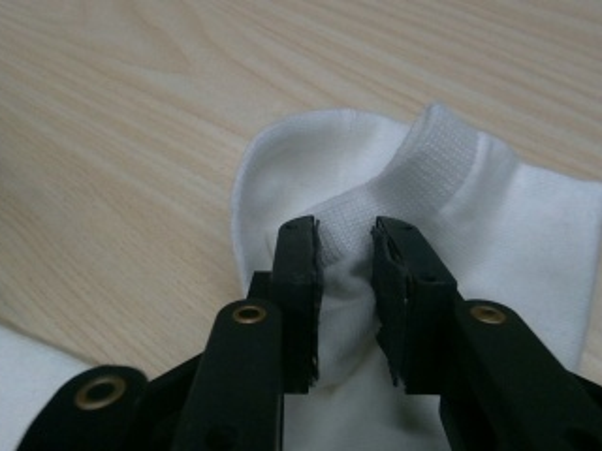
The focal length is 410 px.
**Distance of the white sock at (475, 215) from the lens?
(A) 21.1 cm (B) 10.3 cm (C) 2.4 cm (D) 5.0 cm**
(B)

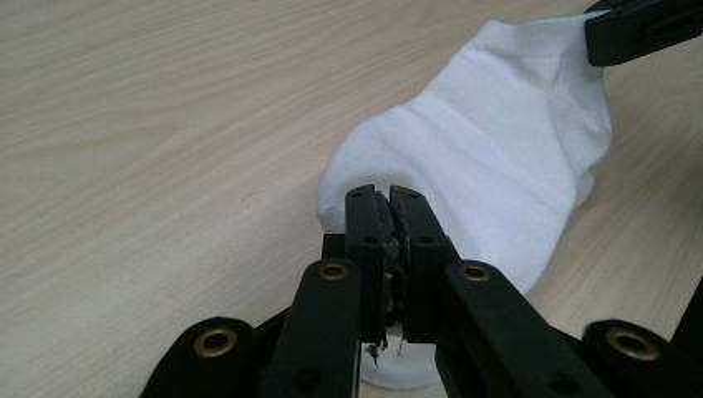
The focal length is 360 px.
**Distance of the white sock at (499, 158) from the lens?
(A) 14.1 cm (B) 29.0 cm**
(A)

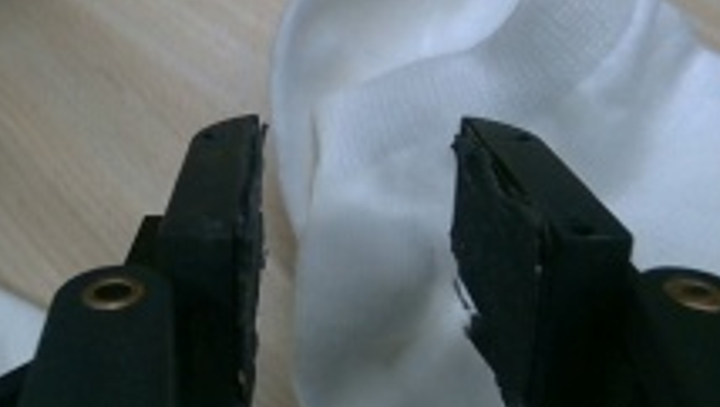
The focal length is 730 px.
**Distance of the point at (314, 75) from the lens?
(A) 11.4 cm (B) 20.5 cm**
(A)

